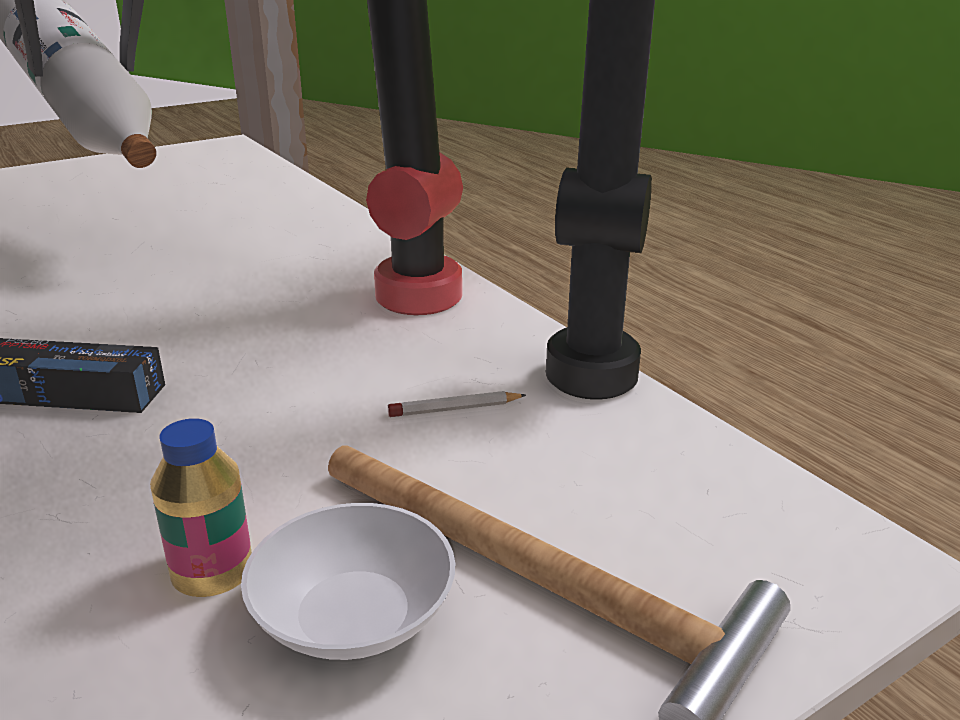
The breadth of the bowl seen at x=348, y=579 is about 11.8 centimeters.
The actual length of the bottle seen at x=200, y=510 is close to 10.9 centimeters.
Width-wise, the bottle seen at x=200, y=510 comes in at 4.9 centimeters.
The estimated depth of the pencil seen at x=451, y=403 from the camera is 71.1 centimeters.
The bottle seen at x=200, y=510 is at a depth of 49.9 centimeters.
